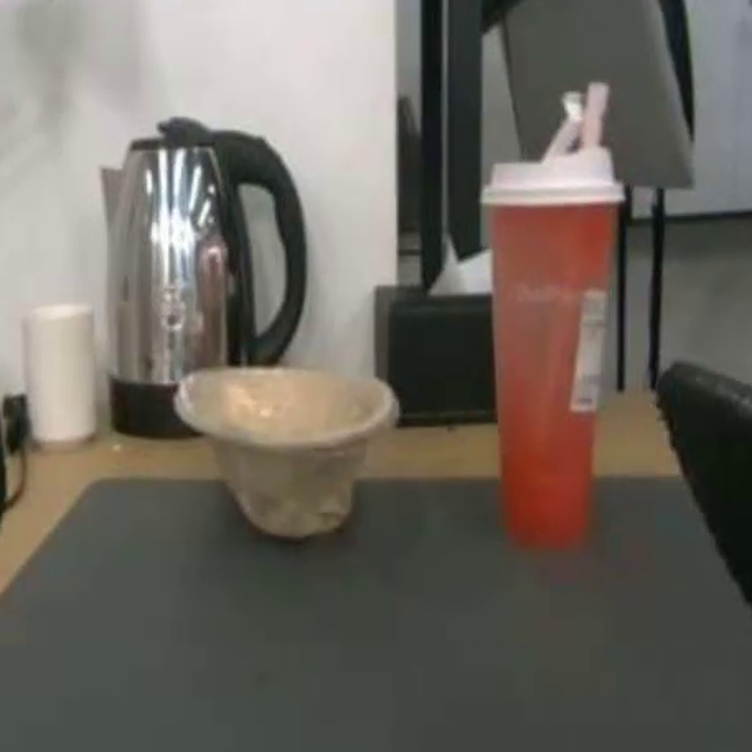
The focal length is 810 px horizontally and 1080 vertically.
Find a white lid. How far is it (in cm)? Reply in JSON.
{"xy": [576, 178], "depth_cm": 48.7}
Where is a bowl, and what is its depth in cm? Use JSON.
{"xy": [286, 442], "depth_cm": 49.0}
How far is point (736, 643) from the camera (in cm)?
41.1
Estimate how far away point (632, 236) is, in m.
2.83
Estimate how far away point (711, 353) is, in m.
3.04
